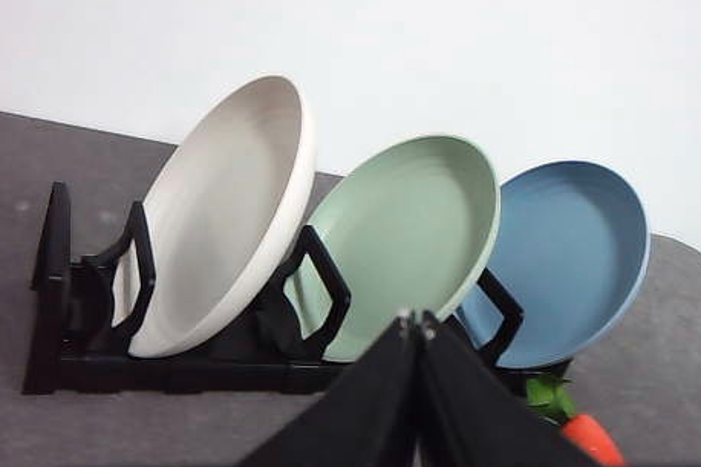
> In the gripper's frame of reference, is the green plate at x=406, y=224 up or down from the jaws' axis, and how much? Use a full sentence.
The TCP, moving up or down in the gripper frame to center on the green plate at x=406, y=224, needs to go 5.9in down.
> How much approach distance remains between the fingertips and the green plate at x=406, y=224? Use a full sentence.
The forward distance from the fingertips along the gripper's axis to the green plate at x=406, y=224 is 16.0in.
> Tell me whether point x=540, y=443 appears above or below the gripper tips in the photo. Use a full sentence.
In the photo, point x=540, y=443 is below the gripper tips.
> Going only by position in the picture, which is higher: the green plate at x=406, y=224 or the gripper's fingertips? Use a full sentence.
The green plate at x=406, y=224 is higher in the picture.
